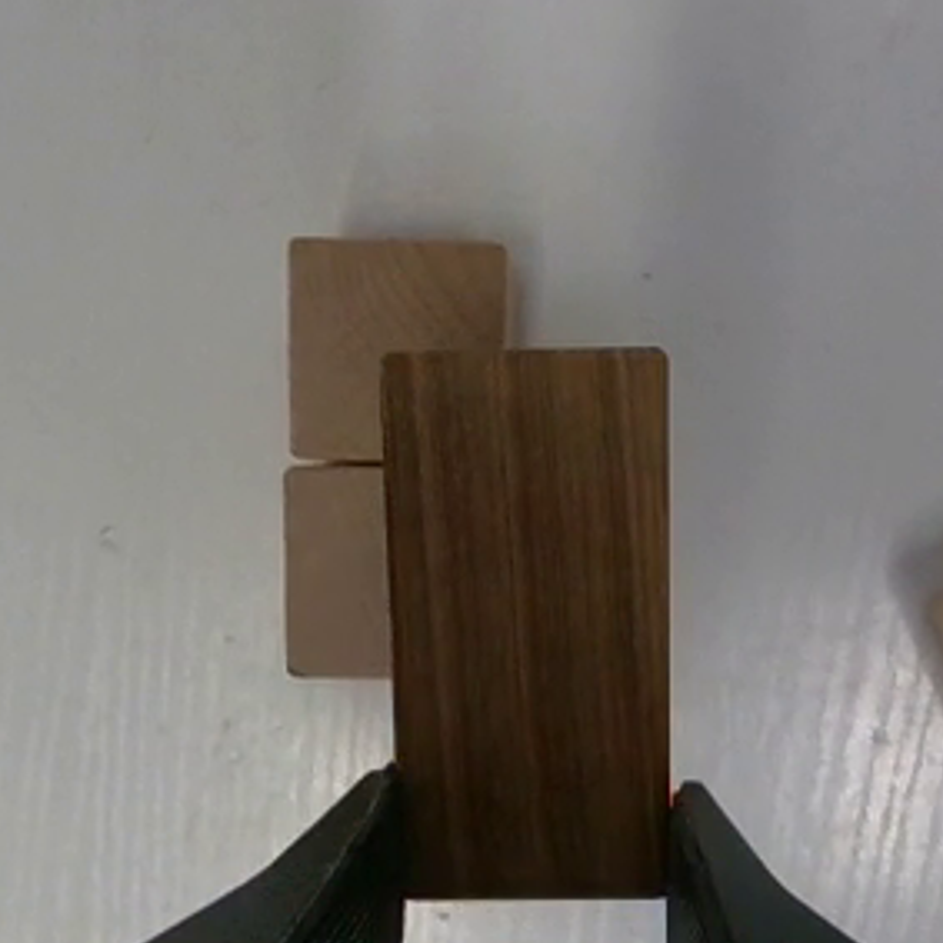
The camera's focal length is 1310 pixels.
Suppose someone at the camera is told the tan cube at (x=338, y=631) is leftward of the dark brown wood block at (x=521, y=454). Were they told the truth?
yes
If the arm must stay on the far side of the tan cube at (x=338, y=631) from the dark brown wood block at (x=521, y=454), which side of the tan cube at (x=338, y=631) should it be on, right or left?
left
